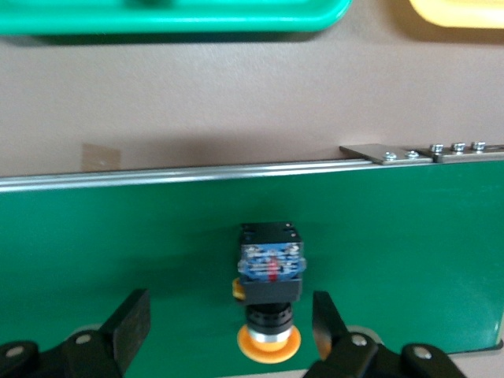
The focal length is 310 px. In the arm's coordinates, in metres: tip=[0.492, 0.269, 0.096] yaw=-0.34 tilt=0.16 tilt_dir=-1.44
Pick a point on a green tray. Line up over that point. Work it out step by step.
Green tray: pixel (21, 16)
Spot straight below the gripper: (233, 295)
Error right in the image ≈ -0.123 m
Error up in the image ≈ 0.157 m
Image right, in the arm's axes = (cos(yaw), sin(yaw)) = (cos(-0.34), sin(-0.34)) = (0.943, -0.333)
Image up, in the arm's axes = (-sin(yaw), cos(yaw)) = (0.333, 0.943)
Move = error right × image right + error up × image up = -0.123 × (0.943, -0.333) + 0.157 × (0.333, 0.943) = (-0.064, 0.189) m
New position = tip + move = (0.492, 0.269) + (-0.064, 0.189) = (0.428, 0.458) m
Distance to move = √((-0.064)² + 0.189²) = 0.200 m
Lined up before moving (within 0.02 m)? 0.200 ≥ 0.02, so no
